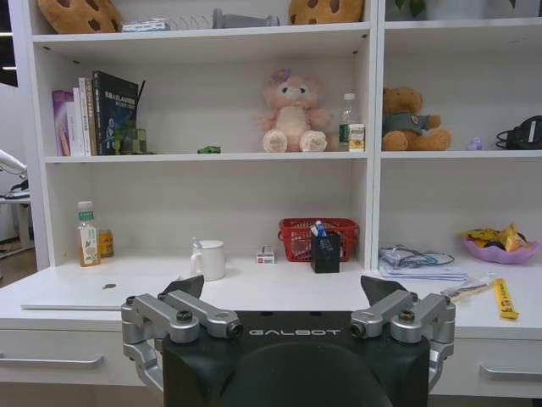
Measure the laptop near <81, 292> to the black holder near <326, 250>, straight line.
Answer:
25.4 in
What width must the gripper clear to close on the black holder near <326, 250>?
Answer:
3.2 in
